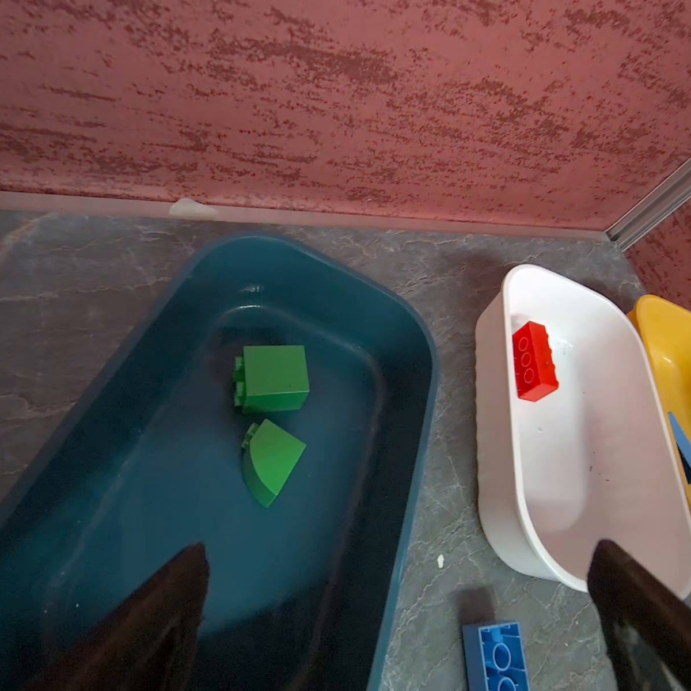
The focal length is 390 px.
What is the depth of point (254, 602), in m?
0.215
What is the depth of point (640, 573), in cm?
7.9
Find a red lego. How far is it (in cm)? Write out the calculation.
Position in the image: (535, 370)
Endpoints: (524, 325), (540, 398)
Span in pixels = sqrt((540 - 524)**2 + (398 - 325)**2) = 75 px
True span ~ 6.6 cm
Depth = focal length * true span / span in pixels = 390 * 6.6 / 75 = 34.3 cm
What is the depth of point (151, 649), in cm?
7.4
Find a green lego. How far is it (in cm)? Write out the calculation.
Position in the image: (273, 450)
Endpoints: (241, 446), (288, 477)
Span in pixels = sqrt((288 - 241)**2 + (477 - 446)**2) = 56 px
True span ~ 3.1 cm
Depth = focal length * true span / span in pixels = 390 * 3.1 / 56 = 21.6 cm
